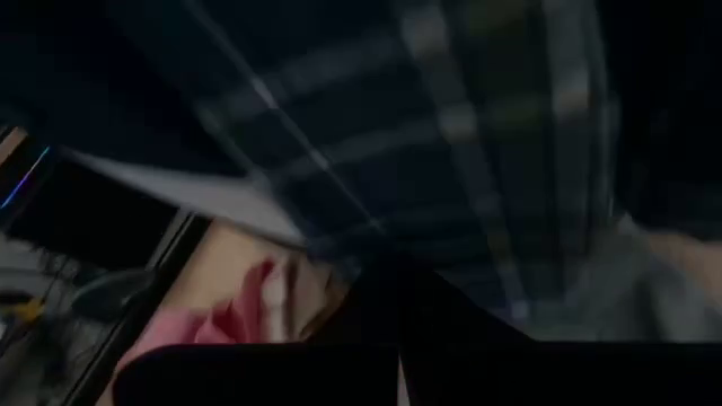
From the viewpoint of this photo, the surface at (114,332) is three hundred fifty-five millimetres away.
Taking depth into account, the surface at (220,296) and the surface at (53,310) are two thousand three hundred forty-two millimetres apart.
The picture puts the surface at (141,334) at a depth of three hundred fifty-four millimetres.
